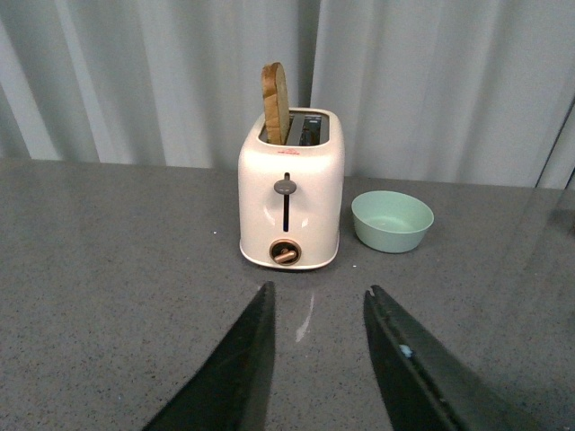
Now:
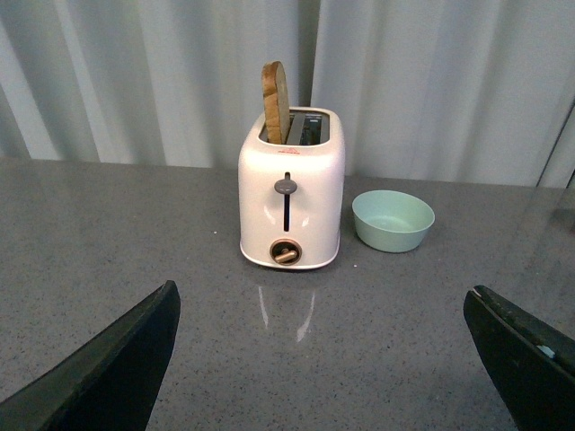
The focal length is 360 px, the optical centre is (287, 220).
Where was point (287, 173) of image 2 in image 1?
[286, 174]
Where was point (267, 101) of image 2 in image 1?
[267, 102]
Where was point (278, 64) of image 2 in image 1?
[278, 65]
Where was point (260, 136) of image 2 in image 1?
[260, 137]
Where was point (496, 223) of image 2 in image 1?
[495, 223]
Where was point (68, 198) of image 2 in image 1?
[68, 199]
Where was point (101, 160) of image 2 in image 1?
[101, 160]
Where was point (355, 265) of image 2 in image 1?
[354, 265]
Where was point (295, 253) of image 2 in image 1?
[294, 253]
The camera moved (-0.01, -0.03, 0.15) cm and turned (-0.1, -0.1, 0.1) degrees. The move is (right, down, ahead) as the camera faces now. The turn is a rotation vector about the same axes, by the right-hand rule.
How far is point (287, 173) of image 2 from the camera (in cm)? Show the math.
Match in image 1: (286, 174)
Lens distortion: small
With the camera's turn undone = (286, 174) rotated by (0.1, 0.1, -0.1) degrees = (287, 173)
Parallax in x = 287 - 287 = 0 px, too small to triangulate
Depth ≈ 38.9 cm
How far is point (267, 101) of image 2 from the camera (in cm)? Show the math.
Match in image 1: (267, 102)
Lens distortion: small
With the camera's turn undone = (267, 102) rotated by (0.1, 0.1, -0.1) degrees = (267, 101)
Parallax in x = 267 - 267 = 0 px, too small to triangulate
Depth ≈ 42.6 cm
